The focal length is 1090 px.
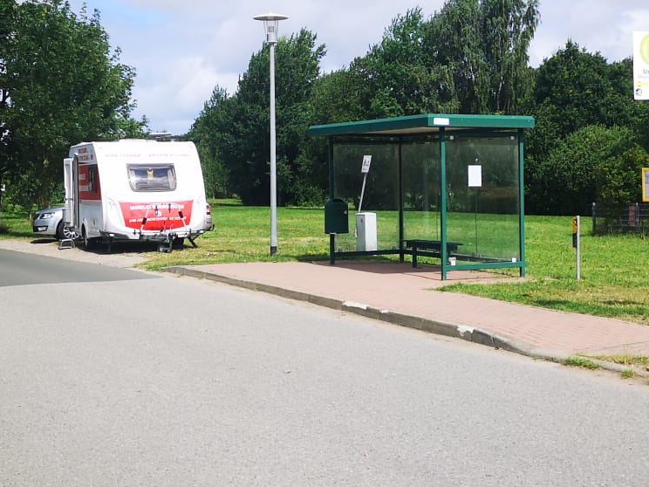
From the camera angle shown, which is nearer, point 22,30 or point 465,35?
point 22,30

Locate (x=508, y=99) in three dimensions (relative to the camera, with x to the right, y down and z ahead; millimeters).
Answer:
(11053, -8647, 64479)

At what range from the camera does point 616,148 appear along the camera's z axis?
4763 cm

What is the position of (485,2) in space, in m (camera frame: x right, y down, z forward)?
(9.70, -14.56, 64.39)

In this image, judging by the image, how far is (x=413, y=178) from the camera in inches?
833

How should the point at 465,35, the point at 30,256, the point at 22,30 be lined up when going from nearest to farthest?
the point at 30,256, the point at 22,30, the point at 465,35

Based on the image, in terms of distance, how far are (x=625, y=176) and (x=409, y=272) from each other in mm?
17362

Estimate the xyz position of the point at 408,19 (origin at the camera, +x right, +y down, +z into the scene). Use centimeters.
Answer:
(588, -1560, 7483)

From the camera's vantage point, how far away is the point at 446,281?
1794 cm

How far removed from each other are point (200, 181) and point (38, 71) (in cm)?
1378

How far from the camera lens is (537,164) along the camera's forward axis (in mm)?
53052

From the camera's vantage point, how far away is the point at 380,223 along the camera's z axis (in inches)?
882

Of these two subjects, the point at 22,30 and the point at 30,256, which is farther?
the point at 22,30

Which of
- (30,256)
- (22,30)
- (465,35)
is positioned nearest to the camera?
(30,256)

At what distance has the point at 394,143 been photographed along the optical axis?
2162 cm

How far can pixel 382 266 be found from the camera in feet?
70.8

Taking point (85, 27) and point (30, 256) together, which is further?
point (85, 27)

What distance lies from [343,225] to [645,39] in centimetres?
1081

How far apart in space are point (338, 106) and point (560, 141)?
27094 mm

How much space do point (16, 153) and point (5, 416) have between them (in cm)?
3400

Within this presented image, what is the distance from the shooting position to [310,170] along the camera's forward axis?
74.1 metres

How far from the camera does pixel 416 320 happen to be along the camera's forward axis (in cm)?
1344

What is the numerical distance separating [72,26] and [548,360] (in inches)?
1326
